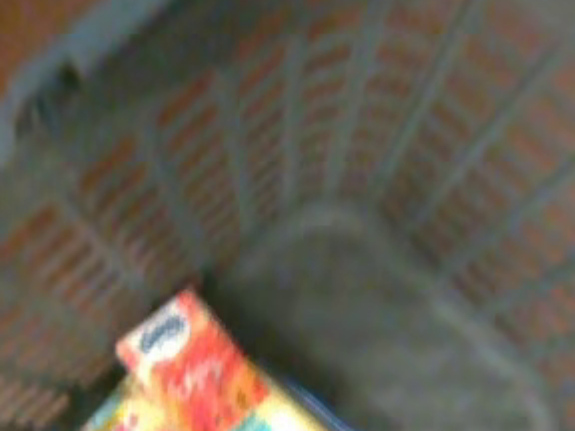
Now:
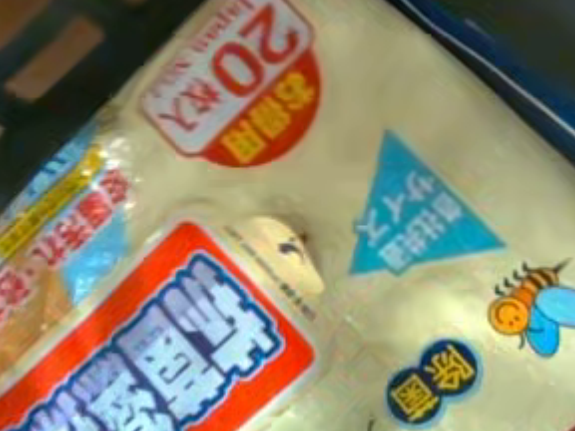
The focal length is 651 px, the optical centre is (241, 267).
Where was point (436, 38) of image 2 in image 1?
[249, 360]
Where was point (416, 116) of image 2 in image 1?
[244, 389]
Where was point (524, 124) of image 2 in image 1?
[280, 390]
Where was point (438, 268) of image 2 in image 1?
out of view
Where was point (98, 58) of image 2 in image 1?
[115, 364]
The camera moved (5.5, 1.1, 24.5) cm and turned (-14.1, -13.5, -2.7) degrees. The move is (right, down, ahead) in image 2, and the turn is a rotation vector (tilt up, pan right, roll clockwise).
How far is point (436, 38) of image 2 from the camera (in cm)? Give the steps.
In image 1: (249, 360)
Lens distortion: small
Corrected for the turn = (249, 360) rotated by (14.1, 13.5, 2.7) degrees = (405, 203)
Shift in y = 203 - 38 = 165 px
Pixels from centre = 203 - 267 = -64 px
Depth = (focal length * move down - pixels from centre * move ahead) / shift = (651 * 1.1 - (-64) * 24.5) / 165 = (716.1 - (-1568)) / 165 = 2284.1 / 165 = 13.8 cm
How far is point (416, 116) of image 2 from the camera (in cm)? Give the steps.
In image 1: (244, 389)
Lens distortion: small
Corrected for the turn = (244, 389) rotated by (14.1, 13.5, 2.7) degrees = (398, 232)
Shift in y = 232 - 116 = 116 px
Pixels from centre = 232 - 267 = -35 px
Depth = (focal length * move down - pixels from centre * move ahead) / shift = (651 * 1.1 - (-35) * 24.5) / 116 = (716.1 - (-857.5)) / 116 = 1573.6 / 116 = 13.6 cm
